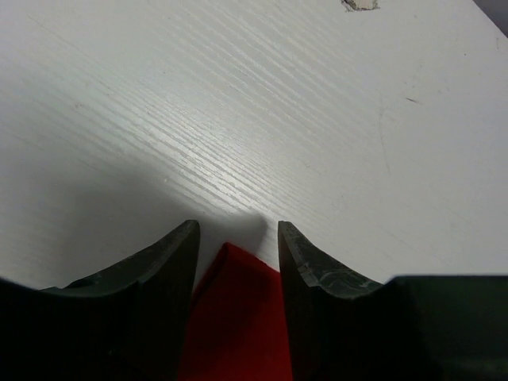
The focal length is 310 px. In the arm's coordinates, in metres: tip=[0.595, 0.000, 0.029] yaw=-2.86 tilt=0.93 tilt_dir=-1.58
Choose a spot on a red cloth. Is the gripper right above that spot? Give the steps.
Red cloth: at (236, 332)
Spot straight below the gripper: (231, 226)
Offset right in the image: about 0.003 m
Offset up in the image: about -0.055 m
Image right, in the arm's axes = (cos(yaw), sin(yaw)) = (cos(-2.86), sin(-2.86)) = (-0.961, -0.278)
Image up, in the arm's axes = (-sin(yaw), cos(yaw)) = (0.278, -0.961)
Move = offset right * image right + offset up * image up = 0.003 * (-0.961, -0.278) + (-0.055) * (0.278, -0.961) = (-0.018, 0.052) m
Goal = tip + move = (0.595, 0.000) + (-0.018, 0.052) = (0.577, 0.052) m
Length of the move = sqrt((-0.018)^2 + 0.052^2) = 0.055 m
Lined up (within 0.02 m)? 0.055 >= 0.02, so no
